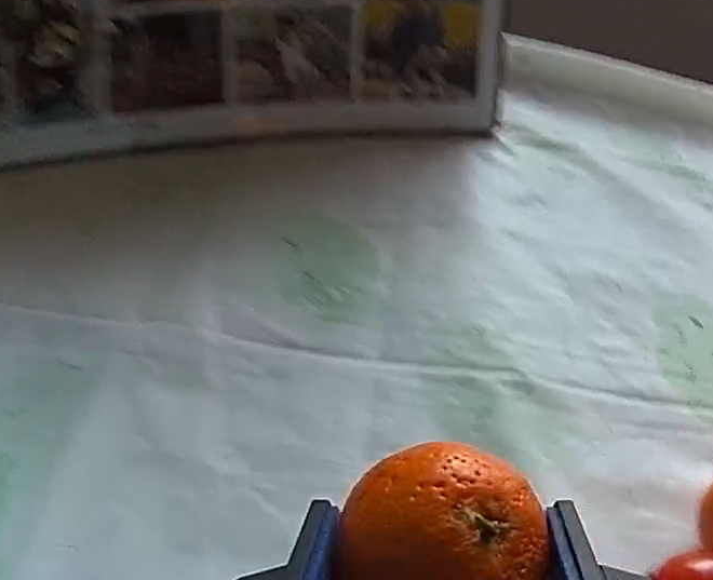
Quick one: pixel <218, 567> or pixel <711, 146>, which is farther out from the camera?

pixel <711, 146>

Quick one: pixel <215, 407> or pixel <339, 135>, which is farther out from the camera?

pixel <339, 135>

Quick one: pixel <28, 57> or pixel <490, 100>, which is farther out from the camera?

pixel <490, 100>

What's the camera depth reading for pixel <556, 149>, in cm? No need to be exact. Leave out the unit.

36

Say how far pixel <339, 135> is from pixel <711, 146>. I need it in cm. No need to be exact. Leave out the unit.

25

